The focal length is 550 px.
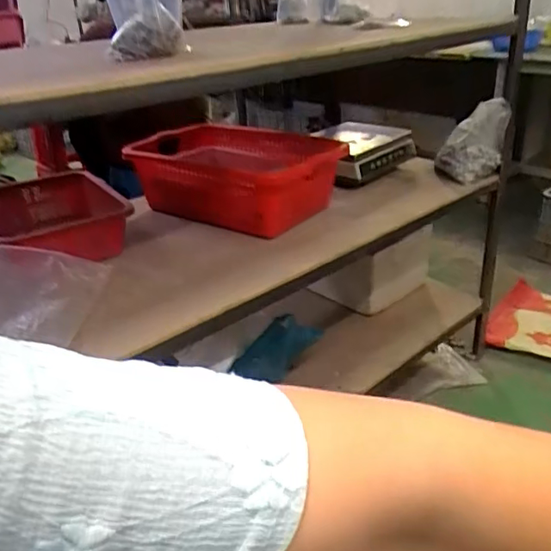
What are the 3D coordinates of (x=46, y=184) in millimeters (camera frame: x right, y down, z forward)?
(-529, -210, 1277)

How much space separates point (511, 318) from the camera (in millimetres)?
1856

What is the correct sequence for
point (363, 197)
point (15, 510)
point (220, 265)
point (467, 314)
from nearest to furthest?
point (15, 510)
point (220, 265)
point (363, 197)
point (467, 314)

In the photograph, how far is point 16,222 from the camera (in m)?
1.297

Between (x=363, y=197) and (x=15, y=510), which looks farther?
(x=363, y=197)

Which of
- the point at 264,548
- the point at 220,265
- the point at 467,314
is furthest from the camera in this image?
the point at 467,314

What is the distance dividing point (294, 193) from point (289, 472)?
91.5cm

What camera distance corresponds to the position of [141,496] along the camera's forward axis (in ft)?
0.545

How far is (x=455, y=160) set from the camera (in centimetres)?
135.7

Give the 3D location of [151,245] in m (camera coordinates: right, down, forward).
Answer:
(-0.258, -0.062, 1.146)

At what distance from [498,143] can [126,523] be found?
57.99 inches

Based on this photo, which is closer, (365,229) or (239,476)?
(239,476)

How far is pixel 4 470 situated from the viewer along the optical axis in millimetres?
152

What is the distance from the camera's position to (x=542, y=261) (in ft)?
6.937

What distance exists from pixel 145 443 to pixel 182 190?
1.122 m

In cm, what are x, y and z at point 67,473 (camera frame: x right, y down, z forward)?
(-6.0, 5.7, 15.9)

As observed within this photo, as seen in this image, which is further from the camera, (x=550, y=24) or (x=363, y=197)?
(x=550, y=24)

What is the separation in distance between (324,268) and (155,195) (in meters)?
0.517

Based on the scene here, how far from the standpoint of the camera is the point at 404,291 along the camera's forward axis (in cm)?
160.0

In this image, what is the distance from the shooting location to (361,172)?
1.323 metres

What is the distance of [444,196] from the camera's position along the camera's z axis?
4.222 feet

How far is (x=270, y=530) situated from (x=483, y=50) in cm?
252.8

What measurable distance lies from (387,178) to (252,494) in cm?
129.4
